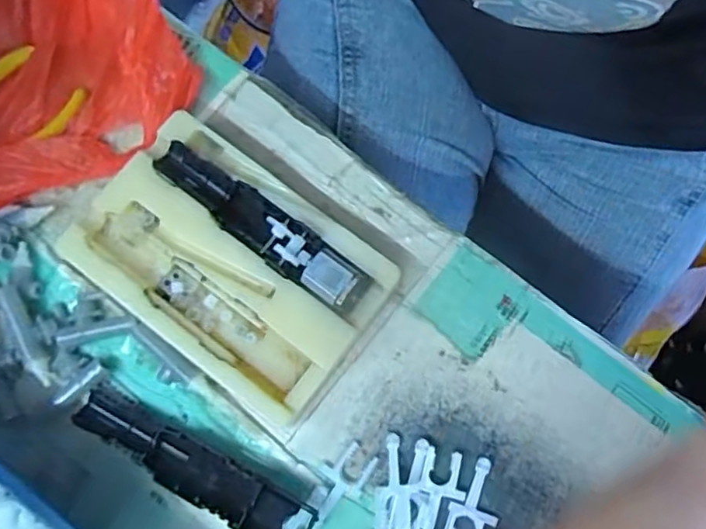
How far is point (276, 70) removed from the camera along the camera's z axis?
1.266 feet

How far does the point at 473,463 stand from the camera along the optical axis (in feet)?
0.882

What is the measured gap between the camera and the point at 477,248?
0.292 meters

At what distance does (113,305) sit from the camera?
0.302 m

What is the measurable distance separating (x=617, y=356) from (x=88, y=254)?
25.2cm

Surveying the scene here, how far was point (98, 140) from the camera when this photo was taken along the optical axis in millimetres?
322

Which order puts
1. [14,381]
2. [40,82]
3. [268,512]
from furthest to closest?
[40,82] → [14,381] → [268,512]

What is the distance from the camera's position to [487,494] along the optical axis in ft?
0.871

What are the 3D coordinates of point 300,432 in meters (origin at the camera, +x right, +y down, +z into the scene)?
(-0.023, 0.078, 0.281)

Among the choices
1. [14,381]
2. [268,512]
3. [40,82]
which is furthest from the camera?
[40,82]

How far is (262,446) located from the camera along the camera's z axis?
0.916ft

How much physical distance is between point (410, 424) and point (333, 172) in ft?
0.429

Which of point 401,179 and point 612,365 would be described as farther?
point 401,179

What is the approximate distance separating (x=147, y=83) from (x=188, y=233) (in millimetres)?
84

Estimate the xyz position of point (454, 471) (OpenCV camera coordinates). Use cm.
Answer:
(4.6, 9.3, 26.7)

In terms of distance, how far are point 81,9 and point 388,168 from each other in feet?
0.627

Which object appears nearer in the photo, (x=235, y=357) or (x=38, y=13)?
(x=235, y=357)

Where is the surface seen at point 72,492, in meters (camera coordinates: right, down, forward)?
(-0.126, 0.104, 0.287)

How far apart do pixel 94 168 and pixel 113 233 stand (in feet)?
0.141

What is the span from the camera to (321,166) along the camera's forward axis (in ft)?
1.019

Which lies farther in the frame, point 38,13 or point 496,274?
point 38,13

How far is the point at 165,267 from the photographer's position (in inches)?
11.40

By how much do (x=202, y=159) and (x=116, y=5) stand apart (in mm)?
108
